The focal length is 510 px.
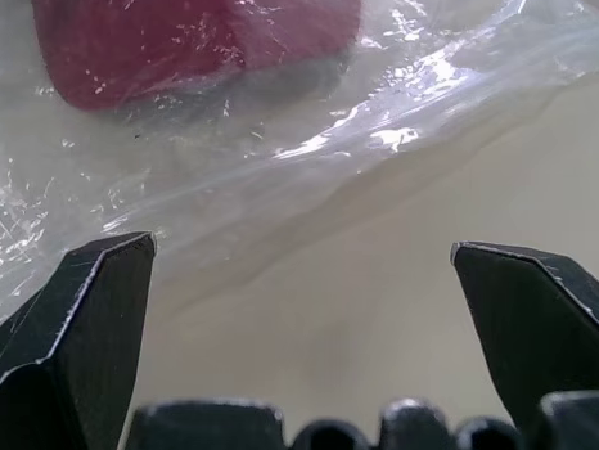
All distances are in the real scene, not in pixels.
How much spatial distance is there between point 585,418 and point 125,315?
6.3cm

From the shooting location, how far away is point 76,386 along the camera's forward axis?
0.192 feet

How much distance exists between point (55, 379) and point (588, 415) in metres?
0.057

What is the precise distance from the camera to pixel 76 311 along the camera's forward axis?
0.202 feet

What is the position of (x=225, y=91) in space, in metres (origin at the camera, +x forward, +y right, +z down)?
(0.152, -0.022, -0.040)

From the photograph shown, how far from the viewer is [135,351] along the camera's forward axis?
0.276 ft

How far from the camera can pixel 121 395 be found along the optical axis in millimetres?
74

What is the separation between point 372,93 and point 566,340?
107 mm

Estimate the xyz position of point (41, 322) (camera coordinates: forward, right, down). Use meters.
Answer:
(0.060, -0.031, 0.012)

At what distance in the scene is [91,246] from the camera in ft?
0.262

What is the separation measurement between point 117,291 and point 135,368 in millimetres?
16

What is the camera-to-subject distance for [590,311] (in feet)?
0.218

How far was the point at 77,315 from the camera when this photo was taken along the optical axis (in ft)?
0.201

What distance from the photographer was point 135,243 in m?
0.088

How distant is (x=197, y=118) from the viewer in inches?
5.91

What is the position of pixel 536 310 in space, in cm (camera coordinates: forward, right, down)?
(7.7, 3.5, 1.3)
